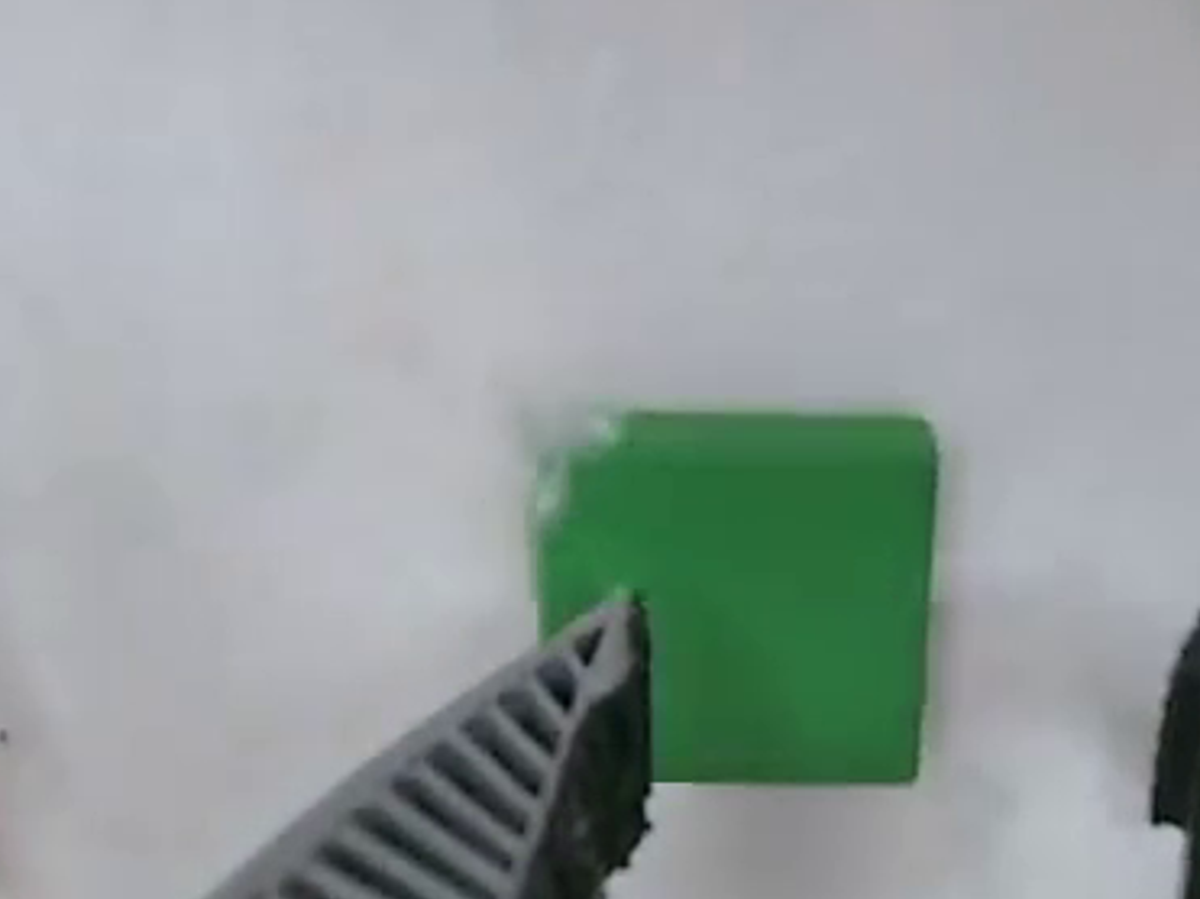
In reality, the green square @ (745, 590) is 3.7 cm wide.
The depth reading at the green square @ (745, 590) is 13.5 cm.
